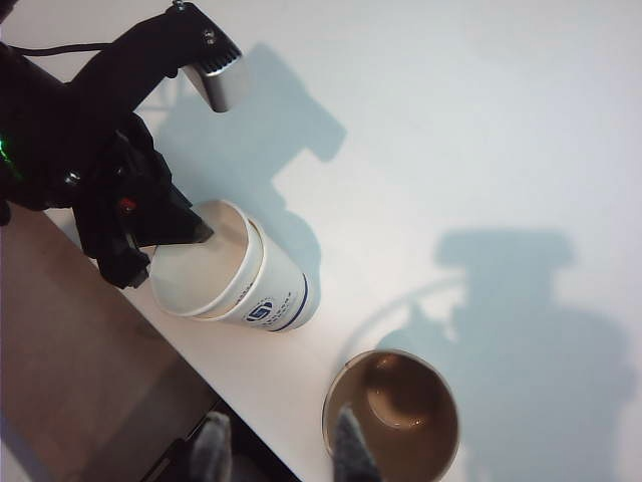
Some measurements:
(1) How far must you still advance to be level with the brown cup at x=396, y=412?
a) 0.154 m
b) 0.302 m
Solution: a
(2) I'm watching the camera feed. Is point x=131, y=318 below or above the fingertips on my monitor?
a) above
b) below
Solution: a
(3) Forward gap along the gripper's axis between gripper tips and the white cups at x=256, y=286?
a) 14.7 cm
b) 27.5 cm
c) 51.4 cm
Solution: a
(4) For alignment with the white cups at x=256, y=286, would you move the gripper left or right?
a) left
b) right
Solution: a
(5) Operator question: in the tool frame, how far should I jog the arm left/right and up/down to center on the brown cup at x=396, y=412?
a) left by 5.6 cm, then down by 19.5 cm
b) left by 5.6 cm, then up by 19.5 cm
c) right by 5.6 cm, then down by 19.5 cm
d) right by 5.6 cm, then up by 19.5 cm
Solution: c
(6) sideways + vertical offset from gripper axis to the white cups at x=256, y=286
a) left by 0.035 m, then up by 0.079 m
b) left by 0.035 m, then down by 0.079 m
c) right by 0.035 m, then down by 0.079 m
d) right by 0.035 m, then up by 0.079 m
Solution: b
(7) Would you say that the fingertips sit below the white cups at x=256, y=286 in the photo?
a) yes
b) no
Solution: a
